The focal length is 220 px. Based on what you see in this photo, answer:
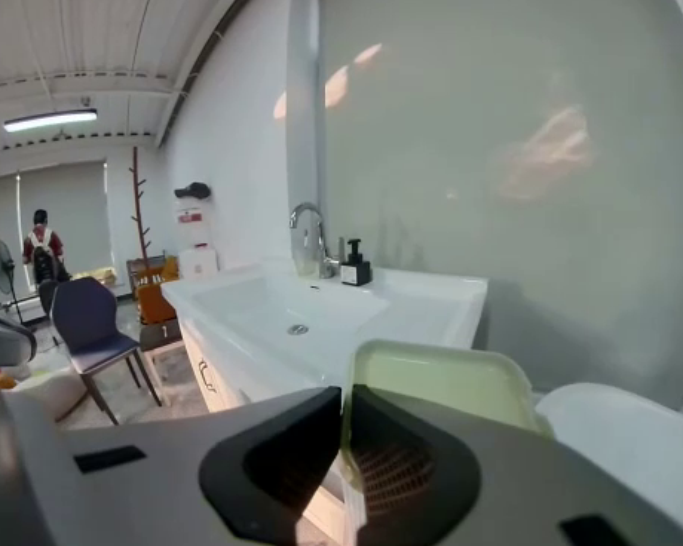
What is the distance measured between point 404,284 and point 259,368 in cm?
46.5

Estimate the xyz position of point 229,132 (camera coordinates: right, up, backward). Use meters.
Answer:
(-0.744, 0.922, -1.258)

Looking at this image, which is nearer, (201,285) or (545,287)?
(545,287)

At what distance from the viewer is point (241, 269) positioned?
3.385ft

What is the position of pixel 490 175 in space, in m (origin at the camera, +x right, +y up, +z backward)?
(0.438, 0.290, -0.553)

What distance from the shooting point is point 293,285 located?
32.37 inches

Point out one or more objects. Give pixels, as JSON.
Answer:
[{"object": "dish", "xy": [444, 382]}]

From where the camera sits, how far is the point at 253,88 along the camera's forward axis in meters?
1.011

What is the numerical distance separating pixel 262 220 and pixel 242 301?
1.538ft

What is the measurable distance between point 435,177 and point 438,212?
0.119 m

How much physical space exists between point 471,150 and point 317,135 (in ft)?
2.305

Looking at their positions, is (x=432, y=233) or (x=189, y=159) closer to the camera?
(x=432, y=233)

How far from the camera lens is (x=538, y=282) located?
0.514m

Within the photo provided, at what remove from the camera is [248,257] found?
1293mm

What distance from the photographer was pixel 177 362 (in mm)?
1529

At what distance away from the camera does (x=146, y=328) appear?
3.827 feet

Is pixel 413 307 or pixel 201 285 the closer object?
pixel 413 307

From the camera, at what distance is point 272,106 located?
0.913m
